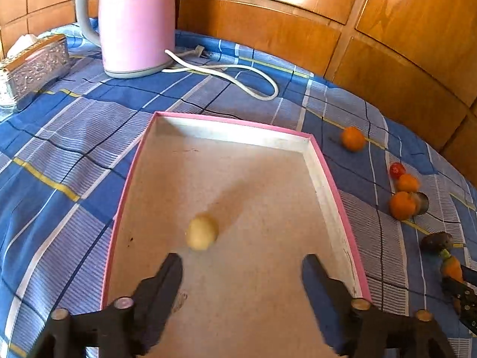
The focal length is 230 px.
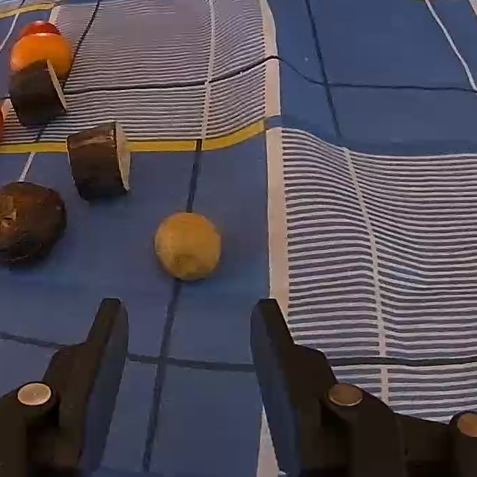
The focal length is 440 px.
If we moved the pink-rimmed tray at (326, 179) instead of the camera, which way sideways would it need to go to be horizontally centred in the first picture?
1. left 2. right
1. left
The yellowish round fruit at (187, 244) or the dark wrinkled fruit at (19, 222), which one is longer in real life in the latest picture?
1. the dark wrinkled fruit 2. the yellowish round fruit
1. the dark wrinkled fruit
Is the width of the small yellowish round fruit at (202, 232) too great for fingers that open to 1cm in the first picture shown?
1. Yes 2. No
1. Yes
